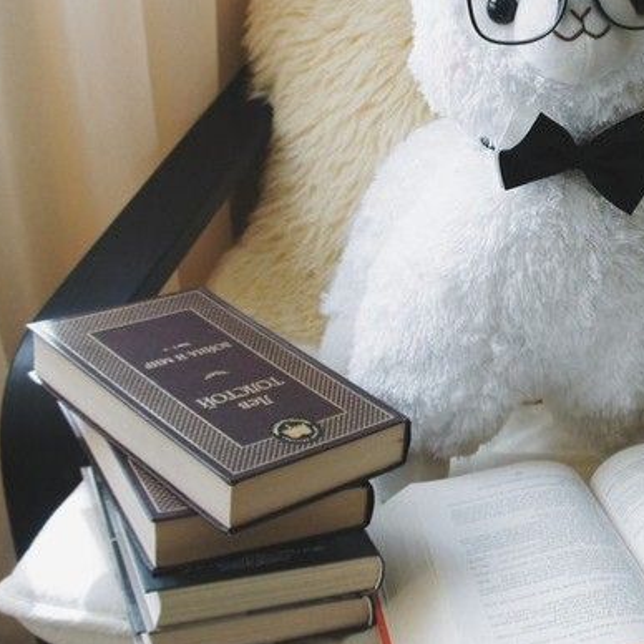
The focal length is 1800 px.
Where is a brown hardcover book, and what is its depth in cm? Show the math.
Location: (216, 405)
Endpoints: (30, 329), (395, 465)
Size in the image = √((395 - 30)² + (465 - 329)²) = 390 px
True size ≈ 19.7 cm
Depth = focal length · true size / size in the image = 1800 · 19.7 / 390 = 90.9 cm
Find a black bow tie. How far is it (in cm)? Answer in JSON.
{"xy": [595, 158], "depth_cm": 97.3}
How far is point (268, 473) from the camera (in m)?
0.864
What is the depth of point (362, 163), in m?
1.265
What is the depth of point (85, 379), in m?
0.926
